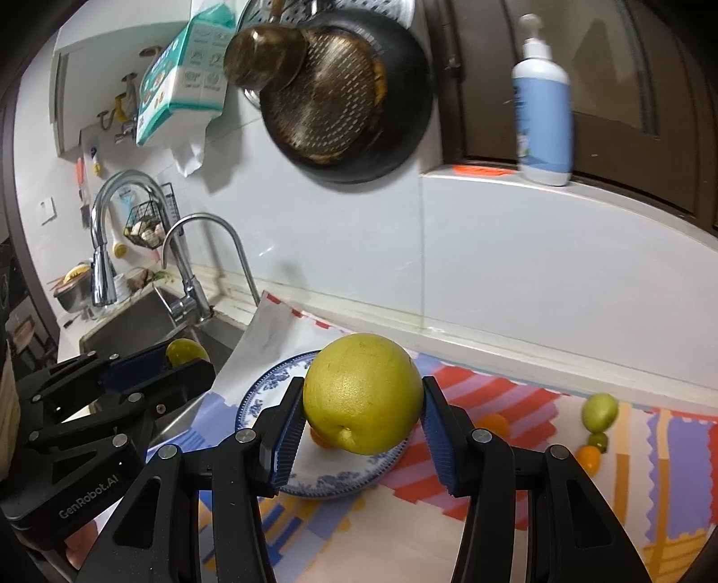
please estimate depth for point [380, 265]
That's 36.1 centimetres.
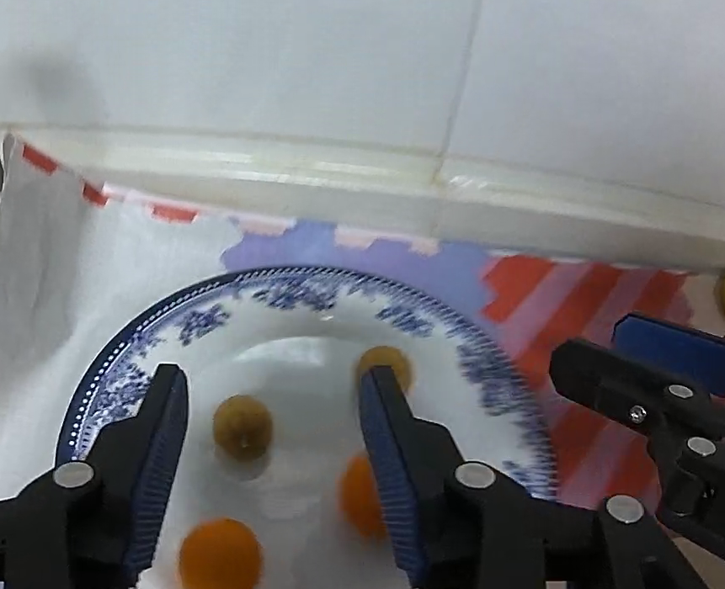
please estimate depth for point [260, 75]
That's 25.4 centimetres.
